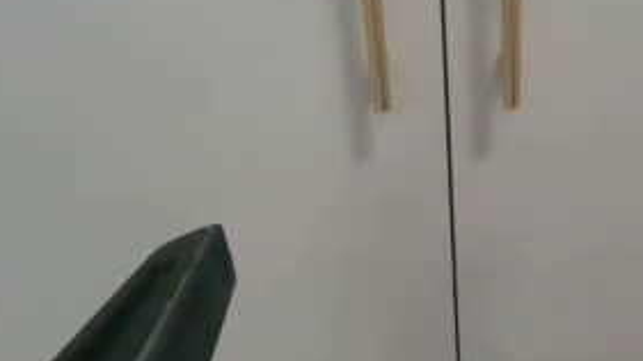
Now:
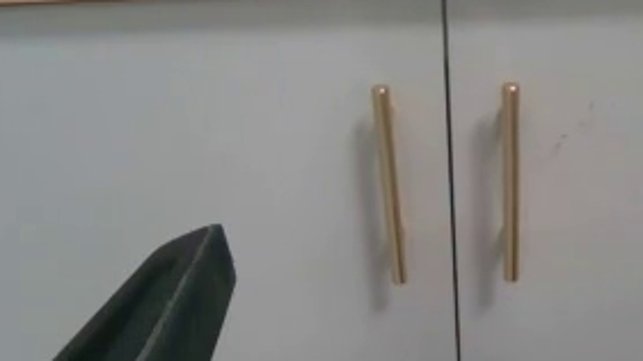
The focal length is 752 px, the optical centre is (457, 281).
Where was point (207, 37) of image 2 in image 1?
out of view
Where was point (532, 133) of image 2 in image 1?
out of view
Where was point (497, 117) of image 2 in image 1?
out of view
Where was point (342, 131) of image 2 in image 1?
out of view
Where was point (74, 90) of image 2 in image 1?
out of view
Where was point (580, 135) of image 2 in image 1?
out of view
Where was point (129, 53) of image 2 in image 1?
out of view
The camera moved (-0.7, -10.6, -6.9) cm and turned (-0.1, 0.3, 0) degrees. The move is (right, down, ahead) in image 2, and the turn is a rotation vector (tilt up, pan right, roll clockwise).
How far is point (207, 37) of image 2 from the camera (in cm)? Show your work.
Match in image 1: out of view, so can't triangulate
Estimated depth ≈ 44.9 cm
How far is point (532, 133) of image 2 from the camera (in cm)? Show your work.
Match in image 1: out of view, so can't triangulate
Estimated depth ≈ 48.9 cm
